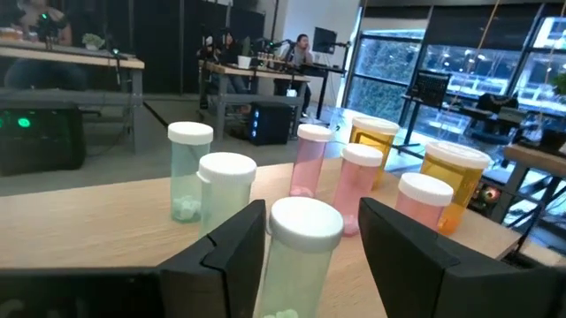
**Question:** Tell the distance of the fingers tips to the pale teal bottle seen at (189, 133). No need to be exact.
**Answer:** 98 millimetres

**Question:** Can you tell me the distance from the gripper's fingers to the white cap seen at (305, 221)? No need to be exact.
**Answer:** 8 millimetres

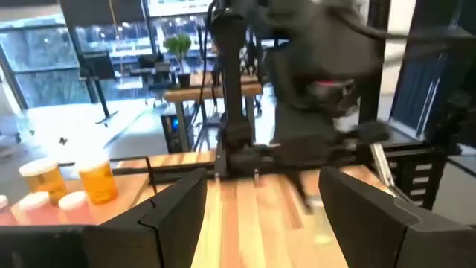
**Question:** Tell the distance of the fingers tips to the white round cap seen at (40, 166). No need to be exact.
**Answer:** 386 millimetres

